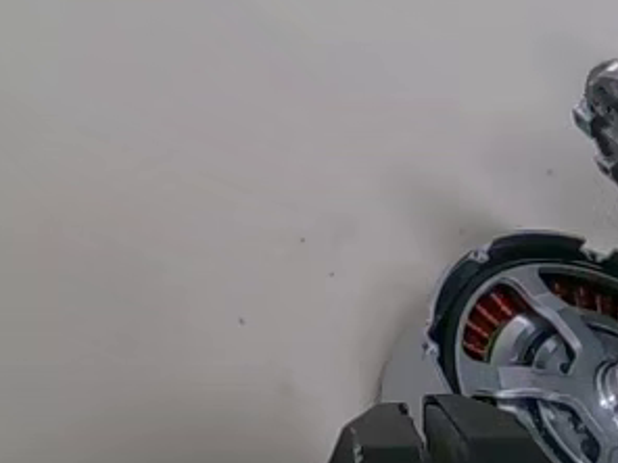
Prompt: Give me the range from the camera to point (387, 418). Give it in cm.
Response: 9.1 cm

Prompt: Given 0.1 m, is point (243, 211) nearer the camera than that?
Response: No

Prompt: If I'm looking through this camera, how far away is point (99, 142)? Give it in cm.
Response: 17.8 cm

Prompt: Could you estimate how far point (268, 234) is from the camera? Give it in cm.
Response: 17.8 cm

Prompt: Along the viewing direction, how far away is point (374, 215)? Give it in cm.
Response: 19.5 cm

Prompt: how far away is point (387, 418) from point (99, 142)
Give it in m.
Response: 0.109 m

